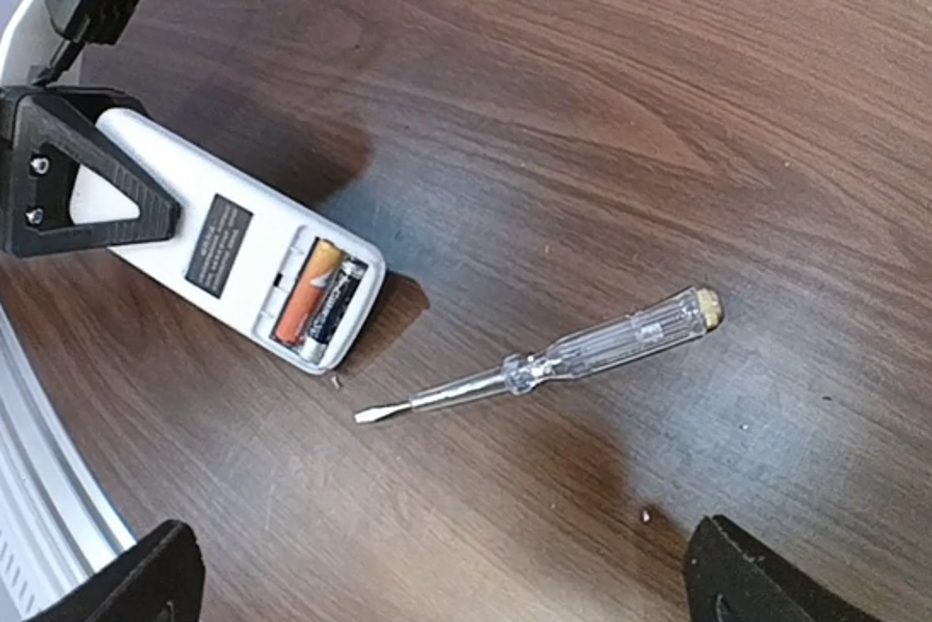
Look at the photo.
Is my end effector aligned on the slim screwdriver at pixel <684, 317> inside 2 in?
(1) No
(2) Yes
(1) No
What is the depth gap between the gripper fingertips and the slim screwdriver at pixel <684, 317>, along the approach direction only?
(1) 37.0 in
(2) 3.6 in
(3) 7.8 in
(4) 16.9 in
(2) 3.6 in
